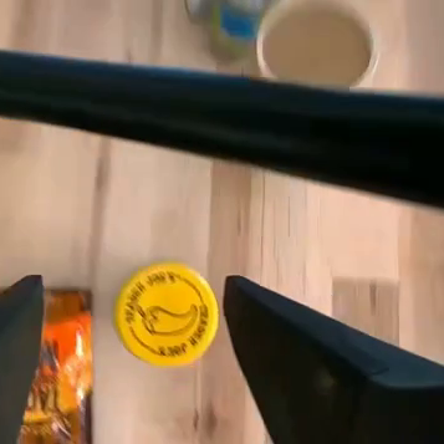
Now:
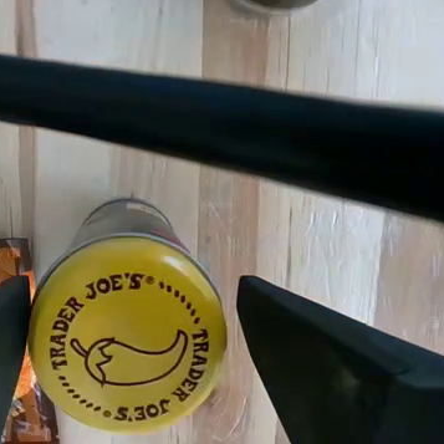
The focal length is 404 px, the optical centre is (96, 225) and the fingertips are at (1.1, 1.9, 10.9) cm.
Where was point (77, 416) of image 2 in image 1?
[136, 352]
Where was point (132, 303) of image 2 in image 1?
[170, 288]
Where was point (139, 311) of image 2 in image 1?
[175, 289]
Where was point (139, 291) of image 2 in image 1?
[176, 278]
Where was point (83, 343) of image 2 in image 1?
[143, 308]
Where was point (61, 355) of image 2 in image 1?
[130, 314]
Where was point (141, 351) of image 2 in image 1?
[172, 314]
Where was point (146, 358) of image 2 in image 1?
[175, 319]
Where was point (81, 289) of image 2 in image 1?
[144, 278]
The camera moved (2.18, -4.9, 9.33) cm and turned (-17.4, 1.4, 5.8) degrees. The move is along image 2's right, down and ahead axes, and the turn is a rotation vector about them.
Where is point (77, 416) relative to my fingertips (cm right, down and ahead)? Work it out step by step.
Match in image 1: (136, 352)
Lens distortion: small
With the camera's turn undone = (136, 352) rotated by (17.4, -1.4, -5.8) degrees = (130, 221)
Disparity in y = 221 - 416 = -195 px
Pixels from centre = 221 - 225 = -4 px
Depth = (focal length * move down - pixels from centre * move ahead) / disparity = (404 * (-4.9) - (-4) * 9.33) / (-195) = (-1979.6 - (-37.32)) / (-195) = -1942.28 / (-195) = 10.0 cm
Right of the camera = (x - centre x) * depth / focal length = (77 - 96) * 10.0 / 404 = -0.5 cm
Down from the camera = (y - centre y) * depth / focal length = (416 - 225) * 10.0 / 404 = 4.7 cm
Offset = (right, down, depth) - fingertips = (-0.5, 4.7, 10.0) - (1.1, 1.9, 10.9) = (-1.6, 2.8, -0.9) cm
If I closed now, would that point be between the fingertips? no
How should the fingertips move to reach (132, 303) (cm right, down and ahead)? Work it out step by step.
Match in image 1: (170, 288)
Lens distortion: small
With the camera's turn undone = (170, 288) rotated by (17.4, -1.4, -5.8) degrees = (160, 157)
Disparity in y = 157 - 303 = -146 px
Pixels from centre = 157 - 225 = -68 px
Depth = (focal length * move down - pixels from centre * move ahead) / disparity = (404 * (-4.9) - (-68) * 9.33) / (-146) = (-1979.6 - (-634.44)) / (-146) = -1345.16 / (-146) = 9.2 cm
Right of the camera = (x - centre x) * depth / focal length = (132 - 96) * 9.2 / 404 = 0.8 cm
Down from the camera = (y - centre y) * depth / focal length = (303 - 225) * 9.2 / 404 = 1.8 cm
Offset = (right, down, depth) - fingertips = (0.8, 1.8, 9.2) - (1.1, 1.9, 10.9) = (-0.3, -0.1, -1.7) cm
If I closed now, would that point be between the fingertips? yes
